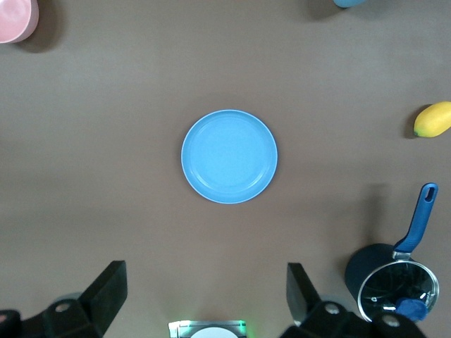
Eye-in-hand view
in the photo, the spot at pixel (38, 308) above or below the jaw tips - below
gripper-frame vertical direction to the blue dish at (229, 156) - up
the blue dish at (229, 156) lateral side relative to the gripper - right
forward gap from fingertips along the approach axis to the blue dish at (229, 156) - 0.42 metres
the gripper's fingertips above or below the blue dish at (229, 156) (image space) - below
